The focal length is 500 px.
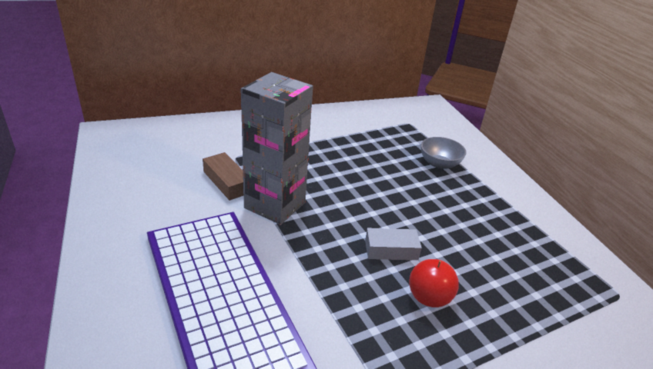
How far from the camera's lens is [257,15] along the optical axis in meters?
1.078

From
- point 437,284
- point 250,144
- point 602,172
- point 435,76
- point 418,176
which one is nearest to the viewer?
point 437,284

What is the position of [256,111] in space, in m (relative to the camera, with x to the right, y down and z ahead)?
(-0.095, -0.100, 0.675)

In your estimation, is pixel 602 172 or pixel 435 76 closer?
pixel 602 172

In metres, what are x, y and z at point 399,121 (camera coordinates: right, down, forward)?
(0.157, -0.137, 1.075)

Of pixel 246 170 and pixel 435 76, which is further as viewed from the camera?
pixel 435 76

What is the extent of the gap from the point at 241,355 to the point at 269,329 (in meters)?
0.047

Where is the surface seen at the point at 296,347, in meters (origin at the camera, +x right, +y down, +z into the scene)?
(-0.034, 0.187, 0.572)

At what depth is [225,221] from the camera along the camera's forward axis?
0.740m

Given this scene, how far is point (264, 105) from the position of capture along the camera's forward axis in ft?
2.176

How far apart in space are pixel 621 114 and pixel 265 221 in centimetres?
67.5

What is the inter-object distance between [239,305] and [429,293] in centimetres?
23.7

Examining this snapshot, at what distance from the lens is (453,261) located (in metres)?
0.729

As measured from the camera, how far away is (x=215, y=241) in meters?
0.708

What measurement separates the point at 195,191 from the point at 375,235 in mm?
309

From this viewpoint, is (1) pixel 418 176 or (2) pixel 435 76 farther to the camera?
(2) pixel 435 76

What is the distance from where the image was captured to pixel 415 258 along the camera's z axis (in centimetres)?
72.4

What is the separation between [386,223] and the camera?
789 millimetres

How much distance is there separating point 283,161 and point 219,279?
182 millimetres

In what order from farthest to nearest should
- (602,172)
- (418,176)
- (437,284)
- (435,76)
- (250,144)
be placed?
(435,76) → (602,172) → (418,176) → (250,144) → (437,284)

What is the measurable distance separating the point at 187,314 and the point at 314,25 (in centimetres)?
75.7

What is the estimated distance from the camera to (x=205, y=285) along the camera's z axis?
25.03 inches

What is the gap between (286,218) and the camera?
0.773m
